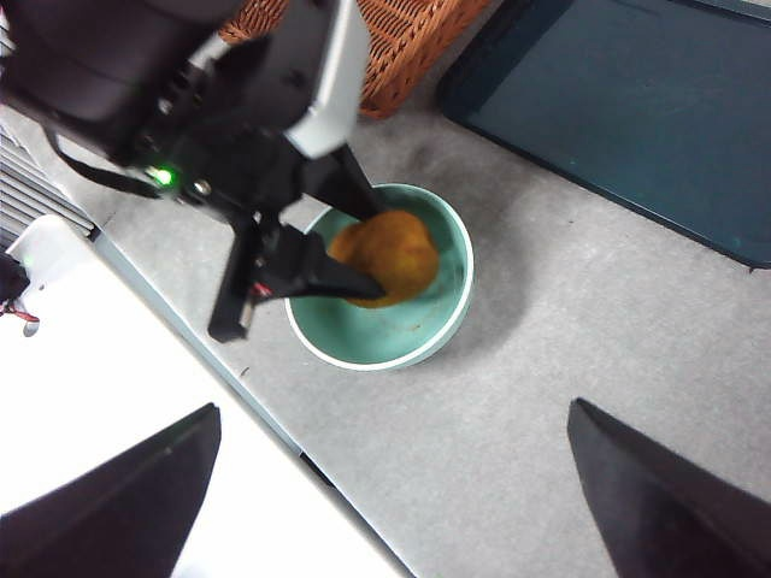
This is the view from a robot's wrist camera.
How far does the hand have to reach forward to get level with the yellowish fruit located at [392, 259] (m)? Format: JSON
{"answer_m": 0.182}
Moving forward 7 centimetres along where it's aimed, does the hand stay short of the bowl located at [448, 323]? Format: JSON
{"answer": true}
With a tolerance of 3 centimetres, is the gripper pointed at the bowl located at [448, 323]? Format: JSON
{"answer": false}
